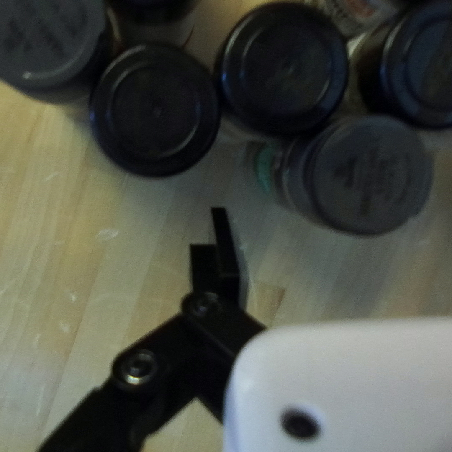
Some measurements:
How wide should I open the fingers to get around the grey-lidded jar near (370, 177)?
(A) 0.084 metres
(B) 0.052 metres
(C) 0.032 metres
(B) 0.052 metres
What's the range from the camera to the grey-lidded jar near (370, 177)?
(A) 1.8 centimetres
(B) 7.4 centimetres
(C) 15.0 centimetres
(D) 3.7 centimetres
(C) 15.0 centimetres
